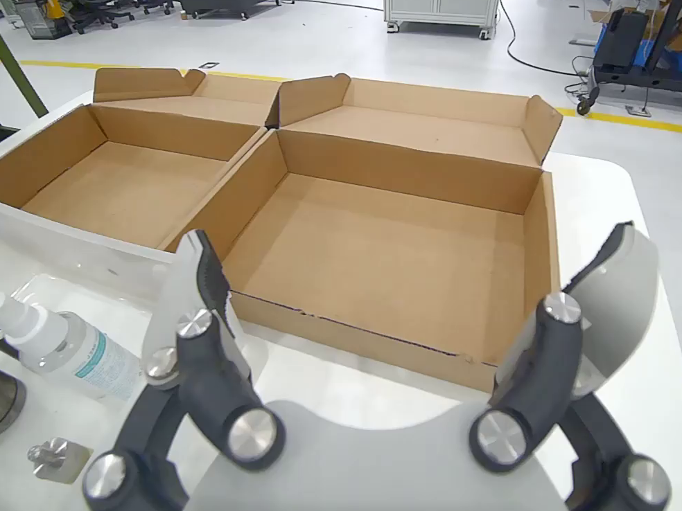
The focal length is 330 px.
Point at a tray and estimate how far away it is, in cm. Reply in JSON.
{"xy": [64, 246], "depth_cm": 27.8}
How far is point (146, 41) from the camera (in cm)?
290.8
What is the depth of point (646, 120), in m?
1.772
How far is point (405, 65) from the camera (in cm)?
232.0
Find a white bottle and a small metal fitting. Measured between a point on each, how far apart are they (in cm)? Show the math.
White bottle: at (64, 344), depth ≈ 19.6 cm
Small metal fitting: at (53, 454), depth ≈ 19.2 cm
Offset in the image plane ≈ 7.5 cm
Depth offset = 19.6 − 19.2 = 0.4 cm
Total distance = √(offset in the image plane² + depth offset²) = √(7.5² + 0.4²) = 7.5 cm
